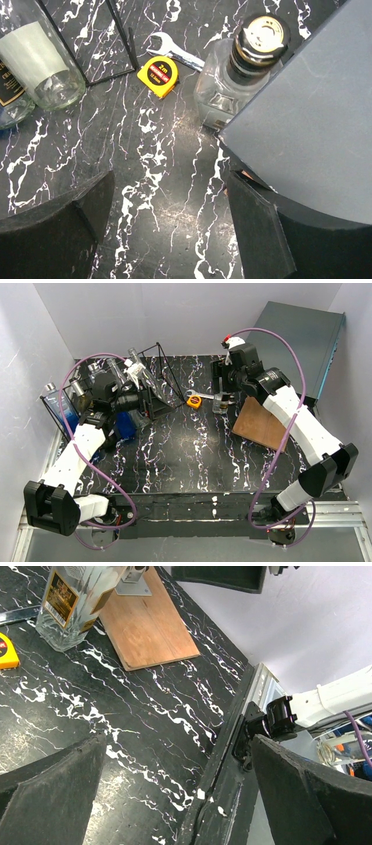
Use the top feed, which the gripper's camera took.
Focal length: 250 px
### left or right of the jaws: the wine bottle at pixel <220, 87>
Right.

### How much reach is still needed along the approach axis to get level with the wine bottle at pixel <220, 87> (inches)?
Approx. 3.7 in.

